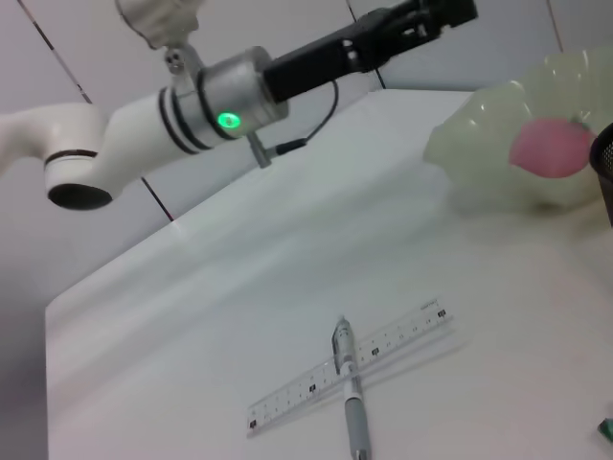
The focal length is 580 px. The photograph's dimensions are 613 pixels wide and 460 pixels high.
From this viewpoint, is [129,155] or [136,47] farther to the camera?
[136,47]

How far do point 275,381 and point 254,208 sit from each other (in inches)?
14.02

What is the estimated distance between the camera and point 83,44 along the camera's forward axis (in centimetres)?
76.6

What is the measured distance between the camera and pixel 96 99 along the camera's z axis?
0.792m

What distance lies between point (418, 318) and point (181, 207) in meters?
0.575

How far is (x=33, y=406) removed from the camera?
854 millimetres

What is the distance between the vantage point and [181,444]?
0.421 meters

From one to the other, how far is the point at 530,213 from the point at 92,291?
0.564m

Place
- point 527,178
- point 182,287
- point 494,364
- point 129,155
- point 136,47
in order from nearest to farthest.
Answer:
point 494,364 < point 527,178 < point 129,155 < point 182,287 < point 136,47

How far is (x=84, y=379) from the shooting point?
0.574m

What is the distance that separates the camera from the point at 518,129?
55.1 centimetres

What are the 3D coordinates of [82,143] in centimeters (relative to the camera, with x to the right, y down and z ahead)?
(-19.5, -7.5, 49.5)

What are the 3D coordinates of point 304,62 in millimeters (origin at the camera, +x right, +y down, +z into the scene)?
(-6, -120, 413)

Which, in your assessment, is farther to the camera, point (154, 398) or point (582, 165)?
point (154, 398)

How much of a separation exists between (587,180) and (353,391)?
20.9cm

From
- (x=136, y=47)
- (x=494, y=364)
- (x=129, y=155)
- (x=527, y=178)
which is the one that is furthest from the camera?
(x=136, y=47)

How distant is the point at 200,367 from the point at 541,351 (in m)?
0.280

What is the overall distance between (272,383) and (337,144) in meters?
0.456

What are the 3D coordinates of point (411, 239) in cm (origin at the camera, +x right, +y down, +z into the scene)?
(8.6, 0.7, 51.0)

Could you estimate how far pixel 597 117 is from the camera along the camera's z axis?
20.45 inches

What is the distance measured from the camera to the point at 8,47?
728 millimetres

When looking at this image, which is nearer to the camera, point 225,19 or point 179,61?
point 179,61

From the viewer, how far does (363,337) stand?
1.377ft
